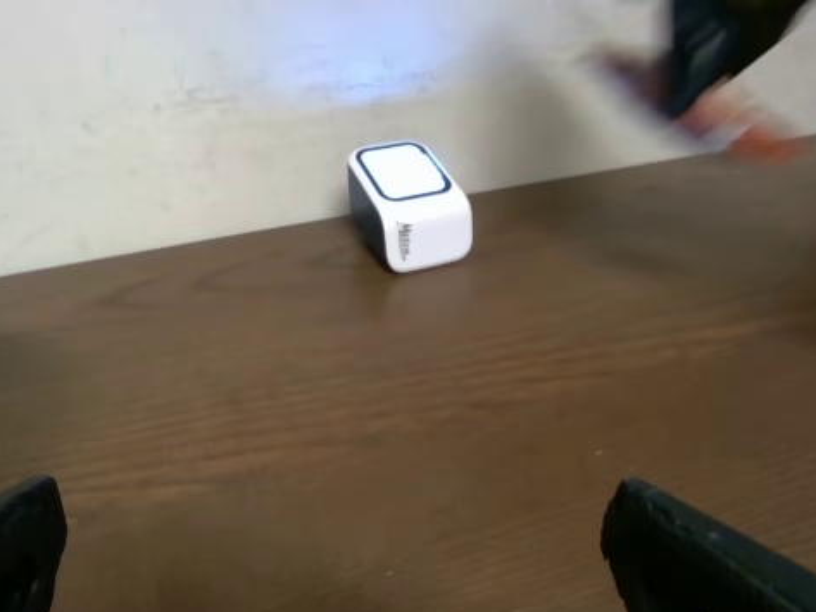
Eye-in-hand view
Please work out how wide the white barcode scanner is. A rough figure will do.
11 centimetres
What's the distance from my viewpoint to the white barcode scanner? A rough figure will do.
50 centimetres
